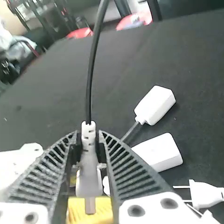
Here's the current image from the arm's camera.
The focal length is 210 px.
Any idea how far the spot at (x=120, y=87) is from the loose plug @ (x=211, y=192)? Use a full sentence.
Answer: The straight-line distance between the spot at (x=120, y=87) and the loose plug @ (x=211, y=192) is 22.5 centimetres.
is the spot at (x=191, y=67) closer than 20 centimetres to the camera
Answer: no
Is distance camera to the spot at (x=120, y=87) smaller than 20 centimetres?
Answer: no
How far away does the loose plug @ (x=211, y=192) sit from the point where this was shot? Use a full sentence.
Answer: From where the picture was taken, the loose plug @ (x=211, y=192) is about 17.9 centimetres away.
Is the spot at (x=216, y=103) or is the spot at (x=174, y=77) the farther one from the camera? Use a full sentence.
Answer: Seen from the camera, of the spot at (x=216, y=103) and the spot at (x=174, y=77) the further one is the spot at (x=174, y=77).
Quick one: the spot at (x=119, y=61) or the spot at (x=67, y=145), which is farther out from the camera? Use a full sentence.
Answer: In this photo, of the spot at (x=67, y=145) and the spot at (x=119, y=61), the more distant one is the spot at (x=119, y=61).
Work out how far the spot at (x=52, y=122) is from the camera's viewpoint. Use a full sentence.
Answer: Judging by eye, the spot at (x=52, y=122) is 39.0 centimetres from the camera.
